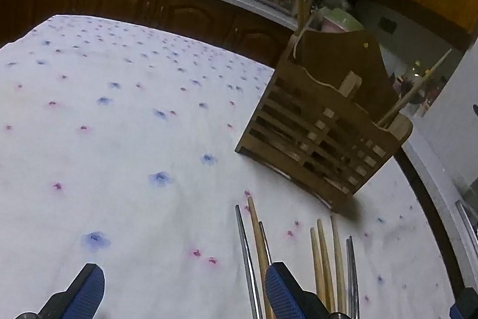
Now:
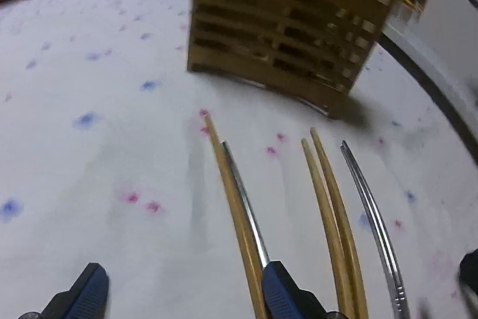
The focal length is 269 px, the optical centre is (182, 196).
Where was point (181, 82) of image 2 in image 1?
[231, 161]
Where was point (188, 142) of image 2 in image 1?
[235, 217]
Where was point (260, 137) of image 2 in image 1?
[283, 222]
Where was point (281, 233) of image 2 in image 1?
hidden
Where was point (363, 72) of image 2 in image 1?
hidden
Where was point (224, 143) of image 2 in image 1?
[260, 223]
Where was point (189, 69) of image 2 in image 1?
[237, 150]
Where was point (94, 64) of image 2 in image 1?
[161, 122]
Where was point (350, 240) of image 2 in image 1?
[332, 306]
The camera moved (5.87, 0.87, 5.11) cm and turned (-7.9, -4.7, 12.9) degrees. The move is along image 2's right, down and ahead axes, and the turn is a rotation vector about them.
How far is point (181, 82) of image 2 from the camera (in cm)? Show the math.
In image 1: (231, 161)
Lens distortion: too large to triangulate
Depth: about 20.5 cm
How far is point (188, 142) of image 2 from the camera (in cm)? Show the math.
In image 1: (235, 217)
Lens distortion: small
Corrected for the turn = (235, 217) rotated by (7.9, 4.7, -12.9) degrees = (258, 165)
Shift in x = 258 - 188 = 70 px
Pixels from centre = 258 - 182 = 76 px
Depth = (focal length * move right - pixels from centre * move ahead) / shift = (269 * 5.87 - 76 * 5.11) / 70 = (1579.03 - 388.36) / 70 = 1190.67 / 70 = 17.0 cm
